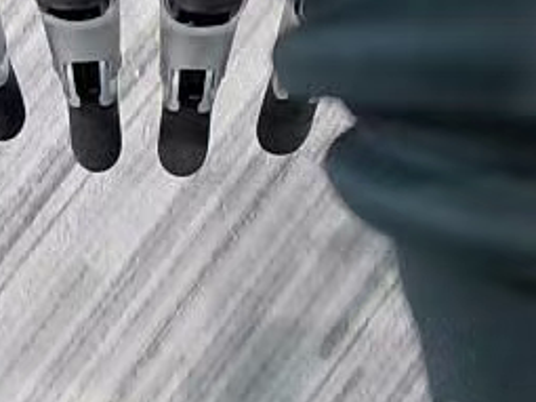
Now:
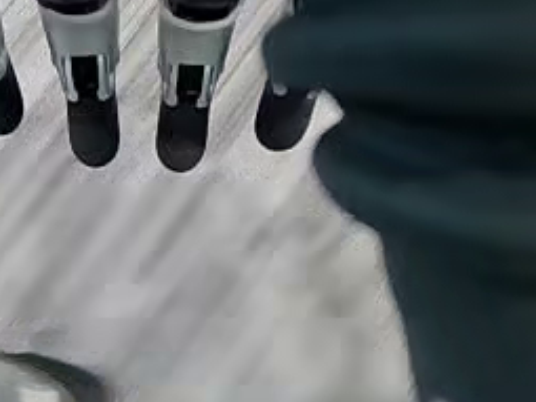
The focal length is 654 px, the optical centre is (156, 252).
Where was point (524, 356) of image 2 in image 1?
on the gripper
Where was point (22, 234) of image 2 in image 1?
[196, 315]
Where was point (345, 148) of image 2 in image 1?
on the gripper
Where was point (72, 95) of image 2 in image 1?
on the gripper
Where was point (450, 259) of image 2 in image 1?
on the gripper
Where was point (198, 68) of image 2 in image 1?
on the gripper
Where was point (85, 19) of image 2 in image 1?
on the gripper
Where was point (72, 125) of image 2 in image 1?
on the gripper
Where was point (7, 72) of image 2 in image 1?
on the gripper
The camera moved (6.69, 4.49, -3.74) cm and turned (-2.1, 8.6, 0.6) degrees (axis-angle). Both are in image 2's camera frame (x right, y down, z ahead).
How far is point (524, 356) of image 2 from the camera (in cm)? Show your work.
Same point in image 1: it moves with the camera, so can't triangulate
Depth ≈ 6.4 cm
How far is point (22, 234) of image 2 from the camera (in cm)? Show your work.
Same point in image 1: (196, 315)
Lens distortion: small
With the camera's turn undone = (196, 315) rotated by (2.1, -8.6, -0.6) degrees = (98, 291)
Disparity in x = 98 - 22 = 76 px
Pixels from centre = 98 - 156 = -58 px
Depth = (focal length · move right - pixels from centre · move ahead) / disparity = (654 · 6.69 - (-58) · (-3.74)) / 76 = (4375.26 - 216.92) / 76 = 4158.34 / 76 = 54.7 cm
